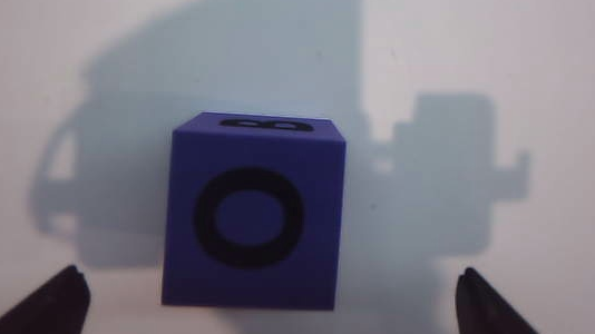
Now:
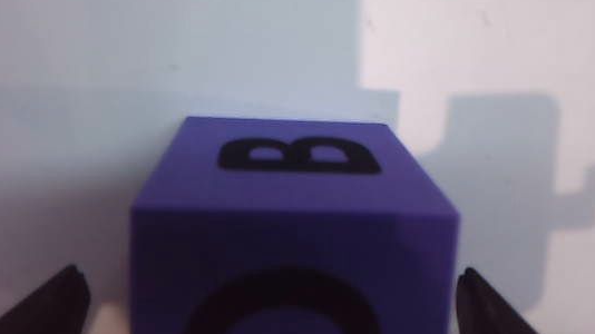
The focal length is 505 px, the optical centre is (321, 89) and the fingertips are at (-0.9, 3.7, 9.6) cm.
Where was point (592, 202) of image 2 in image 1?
[522, 176]
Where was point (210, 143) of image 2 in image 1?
[215, 119]
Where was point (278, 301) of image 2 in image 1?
[248, 185]
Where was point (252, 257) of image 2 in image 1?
[234, 159]
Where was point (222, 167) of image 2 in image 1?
[222, 125]
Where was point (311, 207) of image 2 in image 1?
[267, 134]
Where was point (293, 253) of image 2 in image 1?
[257, 158]
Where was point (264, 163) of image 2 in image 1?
[246, 125]
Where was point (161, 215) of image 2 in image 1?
[187, 132]
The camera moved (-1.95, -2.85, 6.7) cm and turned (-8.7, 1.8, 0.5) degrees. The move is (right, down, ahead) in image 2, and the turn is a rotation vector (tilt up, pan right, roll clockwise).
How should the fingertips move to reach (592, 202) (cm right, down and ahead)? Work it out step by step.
In image 1: (522, 176)
Lens distortion: small
Without the rotation = (522, 176) rotated by (8.7, -1.8, -0.5) degrees = (502, 96)
Disparity in y = 96 - 202 = -106 px
Pixels from centre = 96 - 89 = 7 px
Depth = (focal length × move down - pixels from centre × move ahead) / disparity = (505 × (-2.85) - 7 × 6.7) / (-106) = (-1439.25 - 46.9) / (-106) = -1486.15 / (-106) = 14.0 cm
Right of the camera = (x - centre x) × depth / focal length = (592 - 321) × 14.0 / 505 = 7.5 cm
Down from the camera = (y - centre y) × depth / focal length = (202 - 89) × 14.0 / 505 = 3.1 cm
From the fingertips = (right, down, depth) - fingertips = (7.5, 3.1, 14.0) - (-0.9, 3.7, 9.6) = (8.4, -0.6, 4.4) cm
Between the fingers? no
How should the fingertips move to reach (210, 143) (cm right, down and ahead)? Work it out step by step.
In image 1: (215, 119)
Lens distortion: small
Without the rotation = (215, 119) rotated by (8.7, -1.8, -0.5) degrees = (198, 43)
Disparity in y = 43 - 143 = -100 px
Pixels from centre = 43 - 89 = -46 px
Depth = (focal length × move down - pixels from centre × move ahead) / disparity = (505 × (-2.85) - (-46) × 6.7) / (-100) = (-1439.25 - (-308.2)) / (-100) = -1131.05 / (-100) = 11.3 cm
Right of the camera = (x - centre x) × depth / focal length = (210 - 321) × 11.3 / 505 = -2.5 cm
Down from the camera = (y - centre y) × depth / focal length = (143 - 89) × 11.3 / 505 = 1.2 cm
From the fingertips = (right, down, depth) - fingertips = (-2.5, 1.2, 11.3) - (-0.9, 3.7, 9.6) = (-1.6, -2.5, 1.7) cm
Between the fingers? no
